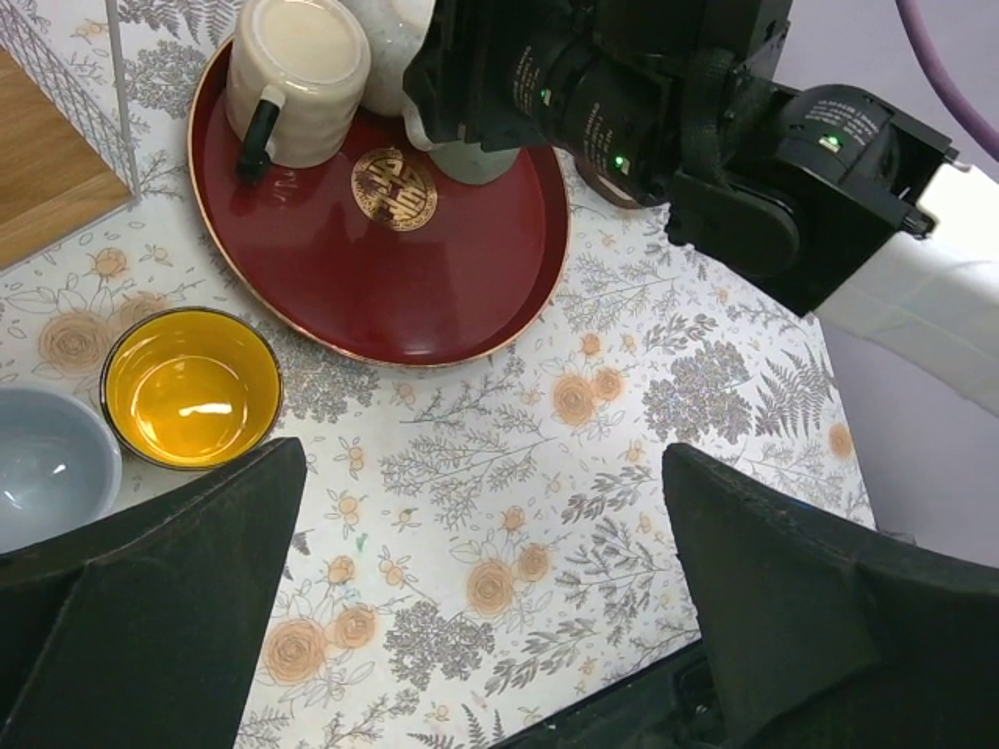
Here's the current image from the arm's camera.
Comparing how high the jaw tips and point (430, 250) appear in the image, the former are lower.
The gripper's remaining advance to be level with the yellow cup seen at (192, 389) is 16.2 cm.
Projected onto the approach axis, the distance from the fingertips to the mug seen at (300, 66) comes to 30.9 cm.
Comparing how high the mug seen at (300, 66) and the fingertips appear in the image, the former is higher.
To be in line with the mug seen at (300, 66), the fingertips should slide 11.7 cm left.
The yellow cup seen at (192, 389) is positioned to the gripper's left.
